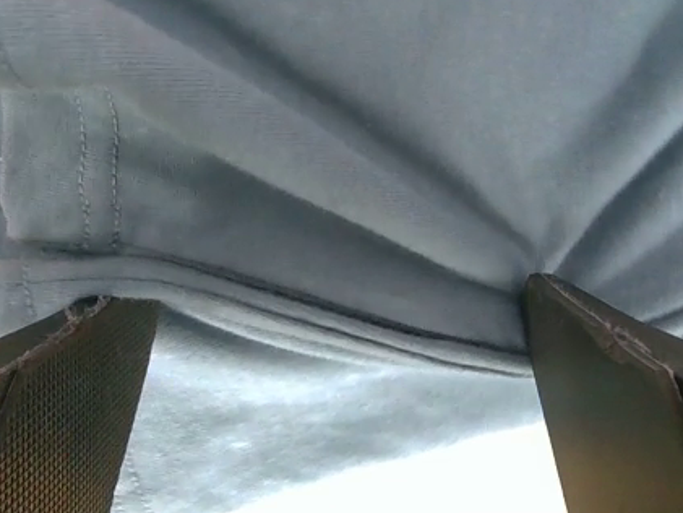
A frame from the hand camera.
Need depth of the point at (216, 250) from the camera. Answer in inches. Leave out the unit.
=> 5.4
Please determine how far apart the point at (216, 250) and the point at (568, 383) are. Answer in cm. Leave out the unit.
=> 7.7
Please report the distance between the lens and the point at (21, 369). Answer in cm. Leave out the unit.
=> 9.3
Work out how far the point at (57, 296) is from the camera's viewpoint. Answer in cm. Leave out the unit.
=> 13.0
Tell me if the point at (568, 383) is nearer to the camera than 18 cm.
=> yes
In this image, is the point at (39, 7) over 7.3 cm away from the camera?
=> yes
